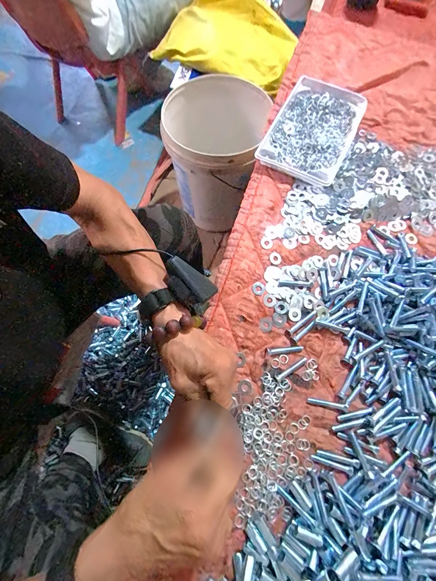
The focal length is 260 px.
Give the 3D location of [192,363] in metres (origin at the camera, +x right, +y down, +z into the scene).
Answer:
(-0.029, 0.082, 0.290)

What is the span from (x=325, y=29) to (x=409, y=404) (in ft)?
2.488

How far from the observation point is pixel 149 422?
711 millimetres

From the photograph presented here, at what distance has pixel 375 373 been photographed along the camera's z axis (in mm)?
385

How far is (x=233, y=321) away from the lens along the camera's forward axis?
0.412 meters

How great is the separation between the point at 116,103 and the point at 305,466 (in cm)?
126.5

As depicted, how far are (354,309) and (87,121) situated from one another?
4.371 ft

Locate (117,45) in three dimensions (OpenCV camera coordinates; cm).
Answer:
(-30.7, -74.7, 78.4)

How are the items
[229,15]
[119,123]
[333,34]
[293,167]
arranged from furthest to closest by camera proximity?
1. [119,123]
2. [229,15]
3. [333,34]
4. [293,167]

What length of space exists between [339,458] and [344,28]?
2.731 ft

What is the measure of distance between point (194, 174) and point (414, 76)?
1.640ft

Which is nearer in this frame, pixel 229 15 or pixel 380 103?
pixel 380 103

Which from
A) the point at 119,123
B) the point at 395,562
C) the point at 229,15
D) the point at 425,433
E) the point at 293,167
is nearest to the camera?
the point at 395,562

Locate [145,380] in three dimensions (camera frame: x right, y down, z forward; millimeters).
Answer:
(-207, 257, 738)

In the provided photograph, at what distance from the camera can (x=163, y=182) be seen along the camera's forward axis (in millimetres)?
1050

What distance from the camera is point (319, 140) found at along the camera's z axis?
1.666ft

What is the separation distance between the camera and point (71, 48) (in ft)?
2.576

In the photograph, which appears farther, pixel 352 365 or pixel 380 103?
pixel 380 103

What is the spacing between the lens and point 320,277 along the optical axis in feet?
1.428

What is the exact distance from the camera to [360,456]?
13.95 inches

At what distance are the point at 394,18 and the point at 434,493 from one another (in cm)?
89.0

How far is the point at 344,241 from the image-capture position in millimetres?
456
